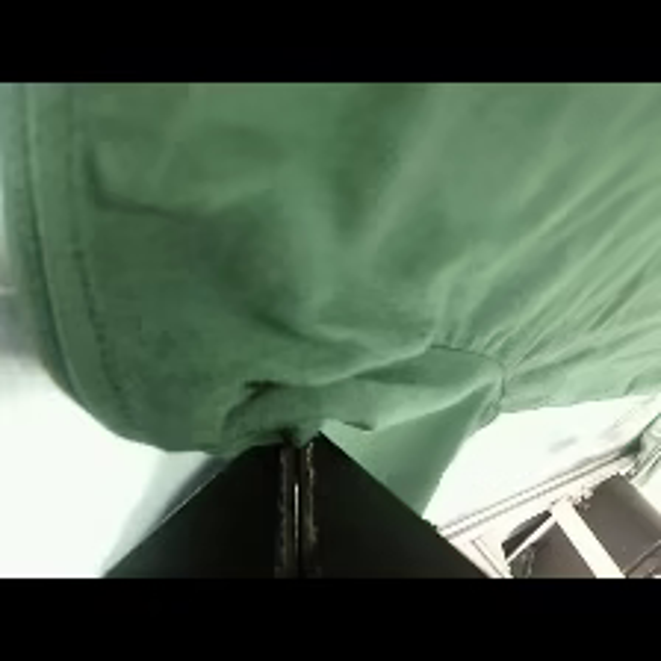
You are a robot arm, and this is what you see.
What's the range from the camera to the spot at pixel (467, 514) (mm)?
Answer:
around 484 mm
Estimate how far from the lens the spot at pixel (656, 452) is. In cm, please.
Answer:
around 74.7 cm
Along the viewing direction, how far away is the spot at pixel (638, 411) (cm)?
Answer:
around 61.1 cm
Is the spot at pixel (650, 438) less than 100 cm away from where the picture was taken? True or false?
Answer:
true
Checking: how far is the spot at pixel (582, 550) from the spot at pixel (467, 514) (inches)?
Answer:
around 6.5 in
